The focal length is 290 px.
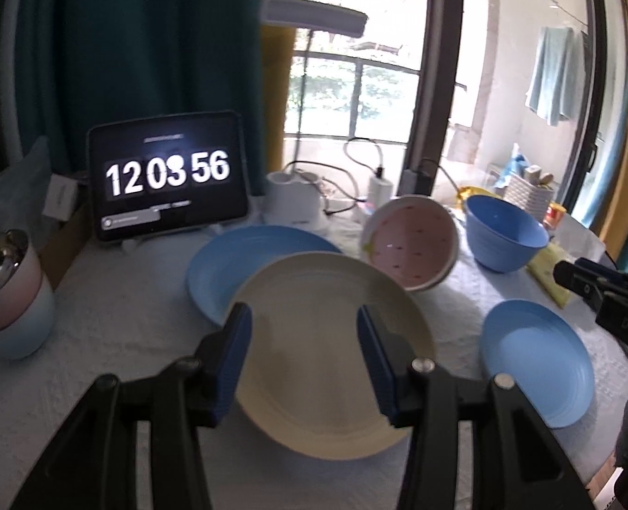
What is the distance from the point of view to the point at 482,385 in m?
0.073

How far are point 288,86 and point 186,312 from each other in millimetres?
361

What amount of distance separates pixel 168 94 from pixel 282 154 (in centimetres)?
22.4

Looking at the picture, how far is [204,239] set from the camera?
15.22 inches

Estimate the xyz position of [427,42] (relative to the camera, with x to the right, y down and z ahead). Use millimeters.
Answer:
(263, -469, 463)

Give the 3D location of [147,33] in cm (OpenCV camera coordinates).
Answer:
(-24.7, -32.9, 26.8)

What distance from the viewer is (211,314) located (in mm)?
259

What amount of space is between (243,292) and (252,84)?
31.4 centimetres

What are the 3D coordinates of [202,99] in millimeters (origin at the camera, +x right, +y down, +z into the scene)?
(-171, -240, 364)

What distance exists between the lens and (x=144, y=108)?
337mm

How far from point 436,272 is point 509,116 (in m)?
2.492

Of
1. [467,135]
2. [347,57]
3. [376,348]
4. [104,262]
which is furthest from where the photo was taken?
[467,135]

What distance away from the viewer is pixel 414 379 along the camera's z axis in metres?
0.076

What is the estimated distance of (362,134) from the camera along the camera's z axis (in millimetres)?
1984

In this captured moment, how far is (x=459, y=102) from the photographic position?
190.1cm

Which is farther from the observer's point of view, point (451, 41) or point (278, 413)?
point (451, 41)

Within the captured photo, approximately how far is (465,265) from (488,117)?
7.226 feet

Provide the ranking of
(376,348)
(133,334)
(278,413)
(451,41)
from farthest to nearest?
(451,41) > (133,334) > (278,413) > (376,348)

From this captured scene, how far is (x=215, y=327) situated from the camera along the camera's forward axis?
0.270 meters

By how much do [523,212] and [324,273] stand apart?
41.1cm

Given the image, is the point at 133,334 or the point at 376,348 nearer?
the point at 376,348

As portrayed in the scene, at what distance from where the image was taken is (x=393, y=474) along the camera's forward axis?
0.168m

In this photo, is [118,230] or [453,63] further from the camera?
[453,63]
